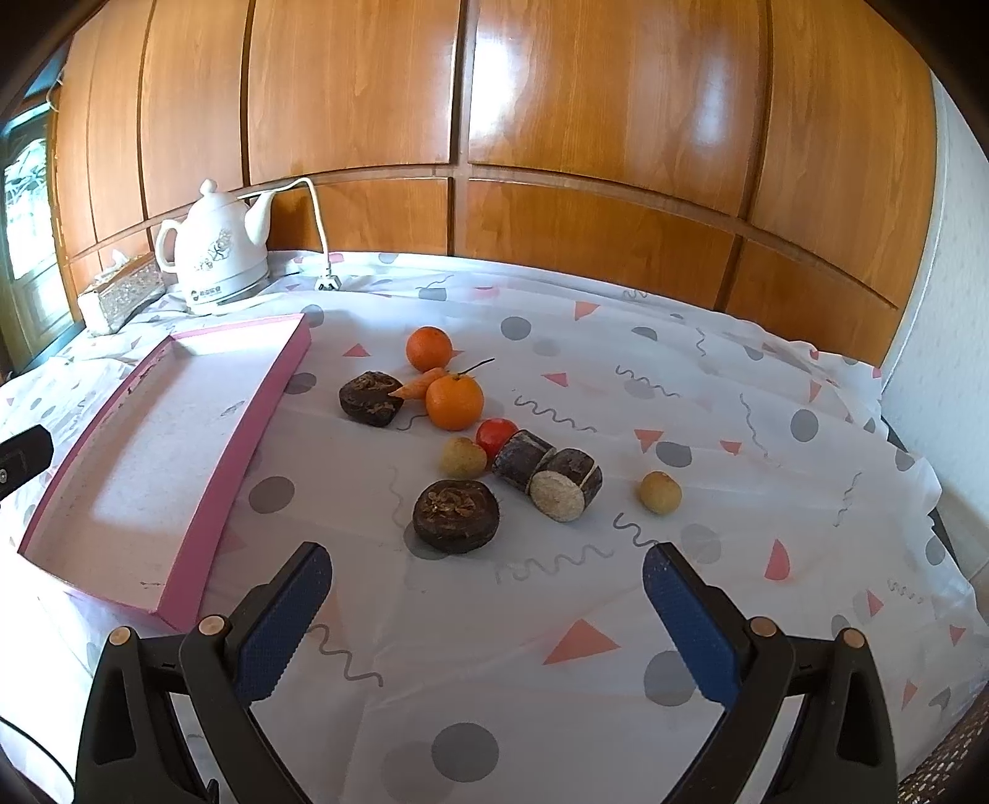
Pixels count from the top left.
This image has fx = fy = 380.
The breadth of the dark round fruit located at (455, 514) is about 44 millimeters.
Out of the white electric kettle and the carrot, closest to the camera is the carrot.
